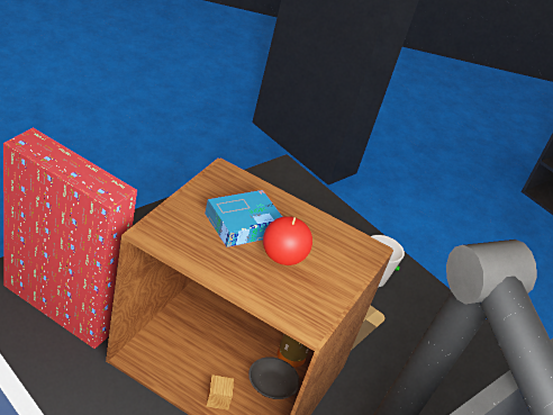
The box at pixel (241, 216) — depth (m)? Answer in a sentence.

The photo places the box at pixel (241, 216) at a depth of 1.11 metres.

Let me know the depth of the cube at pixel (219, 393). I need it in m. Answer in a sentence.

Seen from the camera, the cube at pixel (219, 393) lies at a depth of 1.19 metres.

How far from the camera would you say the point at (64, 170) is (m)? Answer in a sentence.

The distance from the camera to the point at (64, 170) is 1.11 metres.

